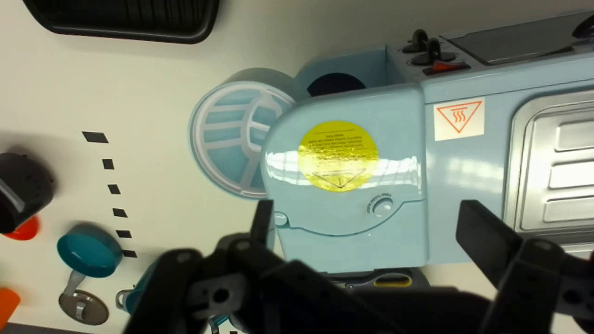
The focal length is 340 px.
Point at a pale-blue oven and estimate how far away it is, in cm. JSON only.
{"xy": [445, 195], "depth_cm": 29.0}
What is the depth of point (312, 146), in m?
0.277
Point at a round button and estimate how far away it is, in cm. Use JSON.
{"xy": [383, 207], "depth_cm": 29.2}
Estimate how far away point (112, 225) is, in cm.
63.5
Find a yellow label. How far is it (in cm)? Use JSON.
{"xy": [338, 155], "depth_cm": 27.7}
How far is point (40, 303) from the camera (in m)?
0.785
